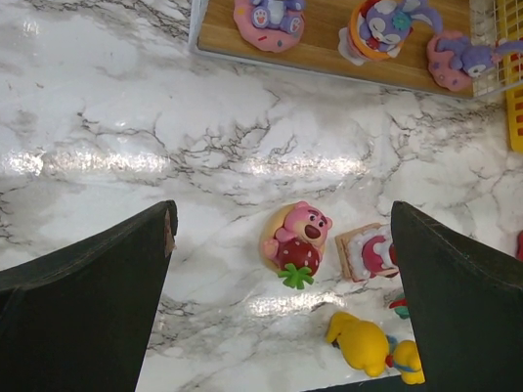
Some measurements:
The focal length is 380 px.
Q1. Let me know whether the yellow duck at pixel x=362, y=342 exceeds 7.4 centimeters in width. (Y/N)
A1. N

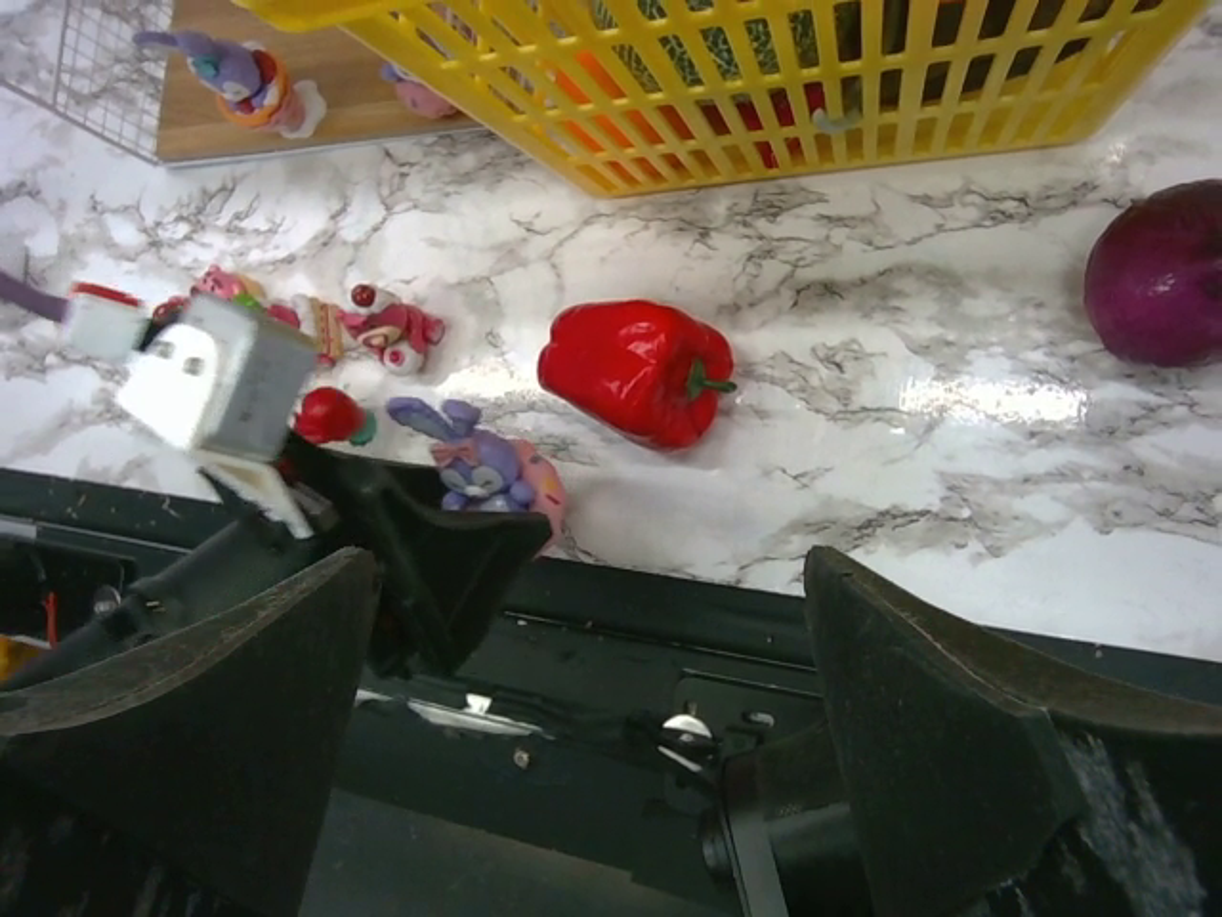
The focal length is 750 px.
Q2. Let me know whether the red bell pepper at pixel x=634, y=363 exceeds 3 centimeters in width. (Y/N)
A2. Y

